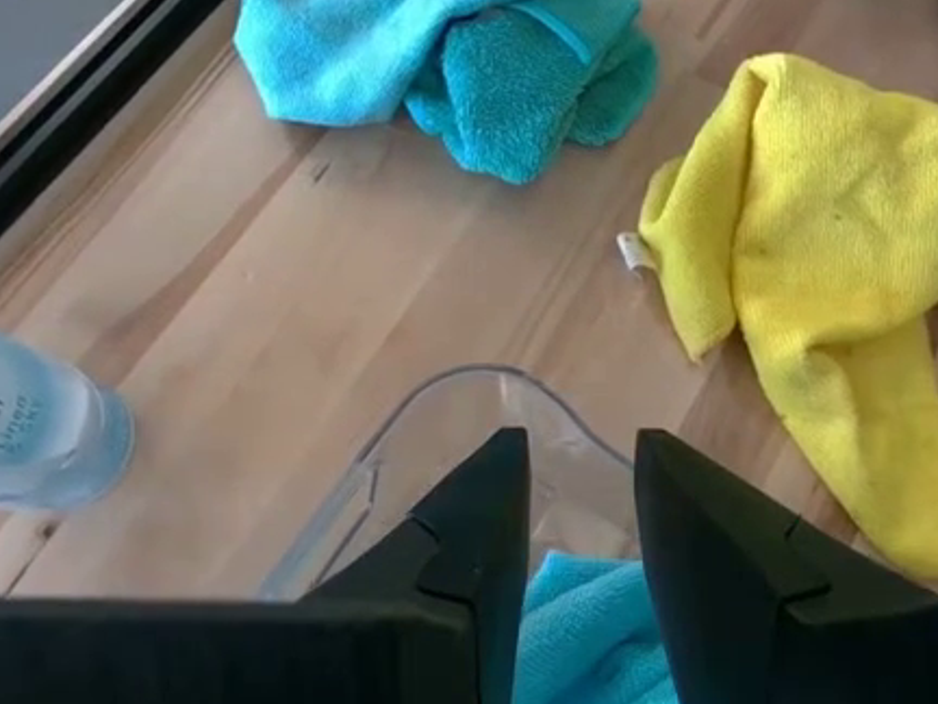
claw tip to the teal towel near 576,642 distance - 154 millimetres.
